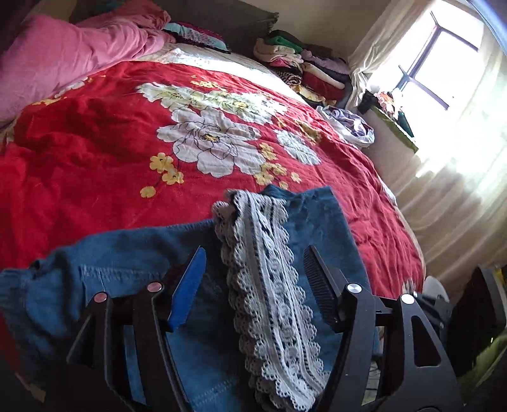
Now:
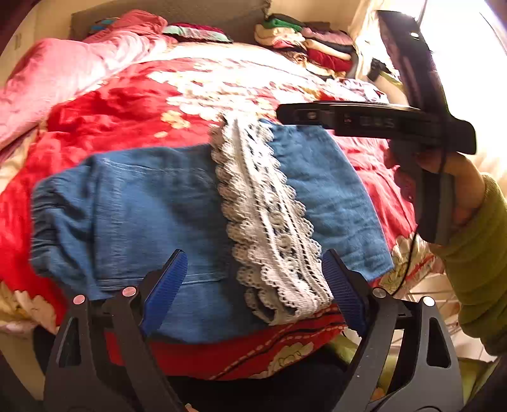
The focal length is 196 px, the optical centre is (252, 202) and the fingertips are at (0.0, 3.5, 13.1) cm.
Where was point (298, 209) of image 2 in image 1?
[307, 314]
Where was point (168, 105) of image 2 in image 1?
[158, 141]
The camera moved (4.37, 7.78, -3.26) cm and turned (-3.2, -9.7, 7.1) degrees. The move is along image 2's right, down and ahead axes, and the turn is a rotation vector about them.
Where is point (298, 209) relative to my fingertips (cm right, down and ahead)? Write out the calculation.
In image 1: (307, 314)
Lens distortion: too large to triangulate
Depth ≈ 17.7 cm
Right of the camera = (x - centre x) * depth / focal length = (298 - 252) * 17.7 / 196 = 4.2 cm
Down from the camera = (y - centre y) * depth / focal length = (209 - 202) * 17.7 / 196 = 0.6 cm
Offset = (right, down, depth) - fingertips = (4.2, 0.6, 17.7) - (0.0, 3.5, 13.1) = (4.2, -2.9, 4.6) cm
Between the fingers? no
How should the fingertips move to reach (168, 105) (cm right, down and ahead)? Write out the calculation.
In image 1: (158, 141)
Lens distortion: too large to triangulate
Depth ≈ 26.4 cm
Right of the camera ≈ -13.5 cm
Down from the camera ≈ -15.4 cm
Offset = (right, down, depth) - fingertips = (-13.5, -15.4, 26.4) - (0.0, 3.5, 13.1) = (-13.5, -18.9, 13.3) cm
Between the fingers? no
